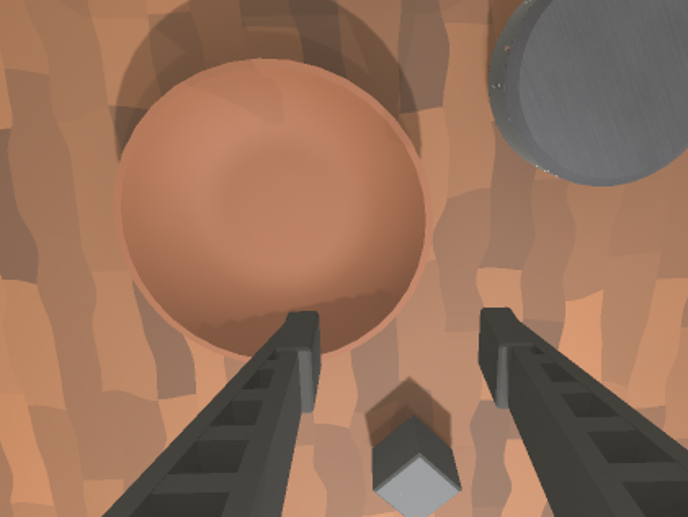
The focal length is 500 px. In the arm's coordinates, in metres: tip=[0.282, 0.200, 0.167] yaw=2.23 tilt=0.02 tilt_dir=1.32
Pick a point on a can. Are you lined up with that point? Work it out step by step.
Can: at (608, 69)
Spot straight below the gripper: (380, 211)
Offset right in the picture ≈ 0.085 m
Offset up in the picture ≈ 0.059 m
Picture right, in the arm's axes = (cos(yaw), sin(yaw)) = (cos(2.23), sin(2.23)) = (-0.612, 0.790)
Picture up, in the arm's axes = (-sin(yaw), cos(yaw)) = (-0.790, -0.612)
Move = offset right × picture right + offset up × picture up = 0.085 × (-0.612, 0.790) + 0.059 × (-0.790, -0.612) = (-0.099, 0.031) m
Goal = tip + move = (0.282, 0.200) + (-0.099, 0.031) = (0.183, 0.231) m
Distance to move = √((-0.099)² + 0.031²) = 0.104 m
Lined up (within 0.02 m)? 0.104 ≥ 0.02, so no
